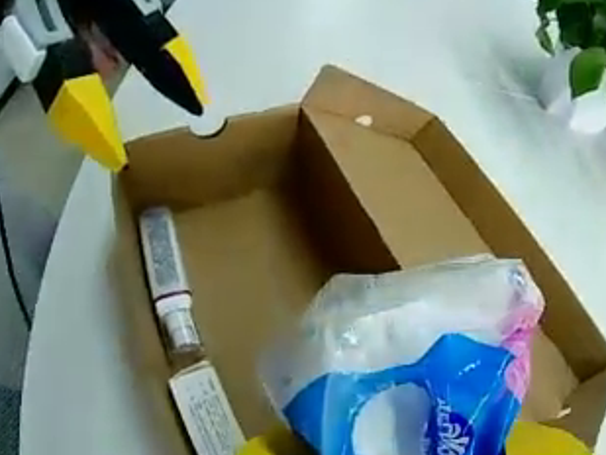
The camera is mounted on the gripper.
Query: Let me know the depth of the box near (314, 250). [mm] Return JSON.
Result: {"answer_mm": 343}
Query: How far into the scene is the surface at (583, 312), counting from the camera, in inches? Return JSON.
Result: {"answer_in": 10.6}
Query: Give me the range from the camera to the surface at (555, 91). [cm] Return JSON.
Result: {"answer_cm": 50.9}
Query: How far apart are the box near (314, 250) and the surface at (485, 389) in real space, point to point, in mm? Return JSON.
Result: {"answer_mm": 269}
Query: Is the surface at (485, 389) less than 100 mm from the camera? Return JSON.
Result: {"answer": true}
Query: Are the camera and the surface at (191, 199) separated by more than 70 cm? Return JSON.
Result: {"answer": false}
